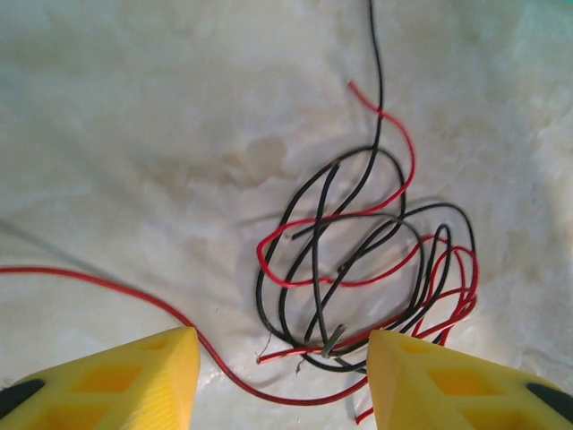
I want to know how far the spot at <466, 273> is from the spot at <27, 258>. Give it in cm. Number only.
28.6
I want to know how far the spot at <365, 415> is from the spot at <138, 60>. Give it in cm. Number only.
24.9
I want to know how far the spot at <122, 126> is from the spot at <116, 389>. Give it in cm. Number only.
13.1
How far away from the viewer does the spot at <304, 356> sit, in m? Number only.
0.207
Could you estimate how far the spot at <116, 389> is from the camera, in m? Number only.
0.073
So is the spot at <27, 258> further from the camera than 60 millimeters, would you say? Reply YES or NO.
YES.
